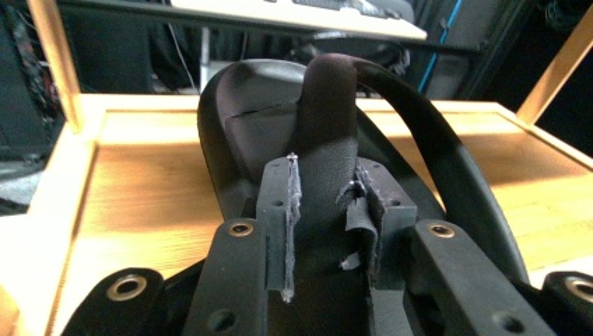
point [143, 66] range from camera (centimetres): 127
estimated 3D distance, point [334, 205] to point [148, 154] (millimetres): 147
